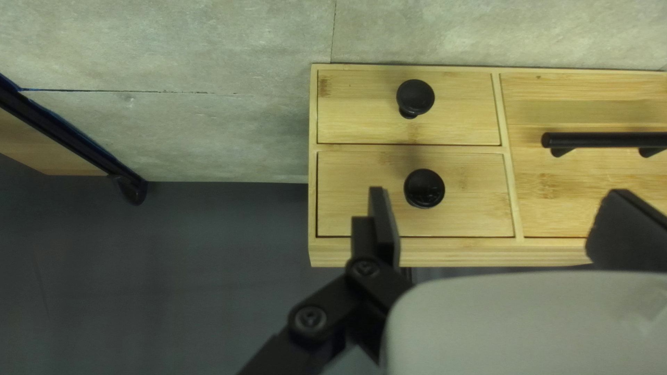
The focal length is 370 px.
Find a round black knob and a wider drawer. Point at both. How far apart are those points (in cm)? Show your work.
Round black knob: at (415, 97), depth ≈ 29.4 cm
Wider drawer: at (471, 214), depth ≈ 29.0 cm
Difference in the image plane ≈ 10.1 cm
Depth difference = 29.4 − 29.0 = 0.4 cm
Straight-line distance = √(difference in the image plane² + depth difference²) = √(10.1² + 0.4²) = 10.1 cm
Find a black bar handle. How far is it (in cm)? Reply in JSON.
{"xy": [649, 141], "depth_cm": 28.8}
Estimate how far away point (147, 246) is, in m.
0.663
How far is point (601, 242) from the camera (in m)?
0.145
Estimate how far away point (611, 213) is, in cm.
13.9
